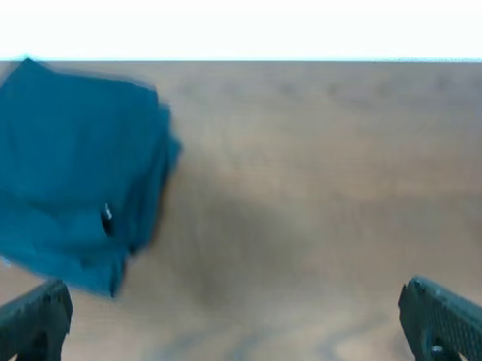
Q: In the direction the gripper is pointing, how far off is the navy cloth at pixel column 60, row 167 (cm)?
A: 33.7
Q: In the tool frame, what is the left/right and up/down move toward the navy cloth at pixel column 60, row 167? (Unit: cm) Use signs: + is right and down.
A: [-22.9, 11.9]
